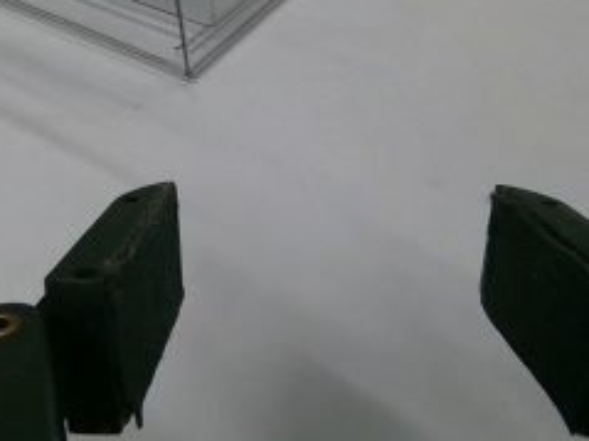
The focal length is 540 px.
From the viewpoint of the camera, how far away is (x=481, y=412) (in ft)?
0.443

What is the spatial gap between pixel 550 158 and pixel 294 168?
0.091 meters

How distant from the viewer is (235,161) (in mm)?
185

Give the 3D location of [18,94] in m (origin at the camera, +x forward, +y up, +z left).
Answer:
(0.204, 0.049, 0.106)

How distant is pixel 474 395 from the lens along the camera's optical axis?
0.138m

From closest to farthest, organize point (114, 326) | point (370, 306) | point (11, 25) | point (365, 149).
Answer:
1. point (114, 326)
2. point (370, 306)
3. point (365, 149)
4. point (11, 25)

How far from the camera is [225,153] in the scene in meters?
0.187

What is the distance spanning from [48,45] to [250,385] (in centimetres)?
17.1

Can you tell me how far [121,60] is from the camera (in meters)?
0.217

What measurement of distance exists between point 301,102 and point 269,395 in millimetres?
113

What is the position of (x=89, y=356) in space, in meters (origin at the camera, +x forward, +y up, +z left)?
(0.071, -0.018, 0.027)

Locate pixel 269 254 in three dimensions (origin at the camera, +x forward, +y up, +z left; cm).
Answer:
(16.2, -1.0, 0.7)

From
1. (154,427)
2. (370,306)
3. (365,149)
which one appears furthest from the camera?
(365,149)

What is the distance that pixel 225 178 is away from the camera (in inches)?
7.08

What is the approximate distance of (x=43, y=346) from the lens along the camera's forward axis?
0.208ft

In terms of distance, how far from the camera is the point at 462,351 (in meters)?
0.145

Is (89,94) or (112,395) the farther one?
(89,94)

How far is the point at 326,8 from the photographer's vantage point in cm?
24.4

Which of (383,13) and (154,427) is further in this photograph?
(383,13)

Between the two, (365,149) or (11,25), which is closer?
(365,149)

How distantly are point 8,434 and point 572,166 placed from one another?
188 mm

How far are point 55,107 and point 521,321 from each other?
0.178 m

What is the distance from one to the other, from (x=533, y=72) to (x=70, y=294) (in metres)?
0.208
